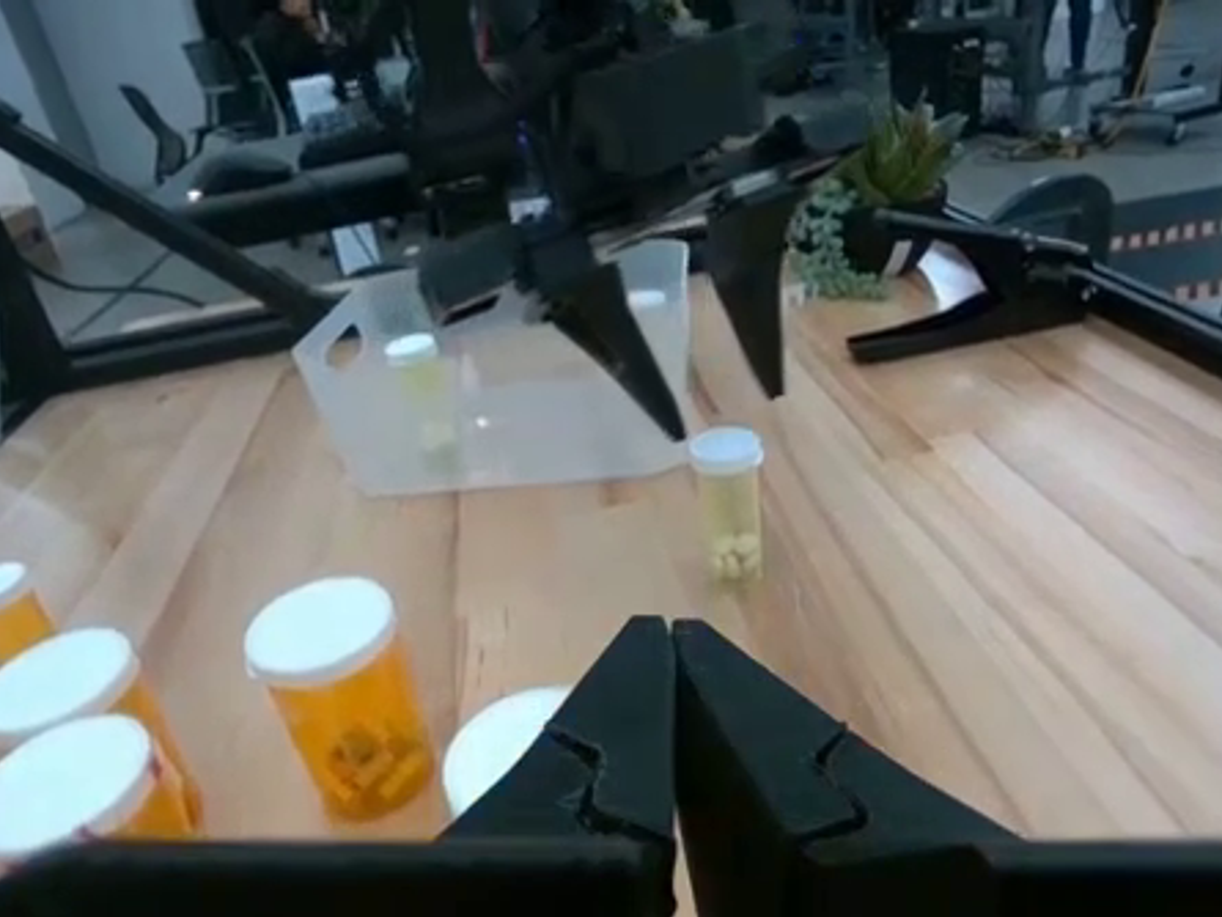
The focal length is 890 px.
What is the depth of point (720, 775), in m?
0.078
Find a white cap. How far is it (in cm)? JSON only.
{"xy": [70, 674], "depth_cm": 26.2}
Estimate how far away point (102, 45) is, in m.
4.159
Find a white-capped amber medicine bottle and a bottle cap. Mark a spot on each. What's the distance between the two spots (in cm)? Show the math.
White-capped amber medicine bottle: pixel (328, 660), depth ≈ 25.2 cm
Bottle cap: pixel (64, 786), depth ≈ 22.2 cm
Gap across the image ≈ 6.4 cm
Depth gap = 25.2 − 22.2 = 3.0 cm
Distance = √(gap across the image² + depth gap²) = √(6.4² + 3.0²) = 7.1 cm
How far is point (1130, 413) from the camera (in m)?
0.433
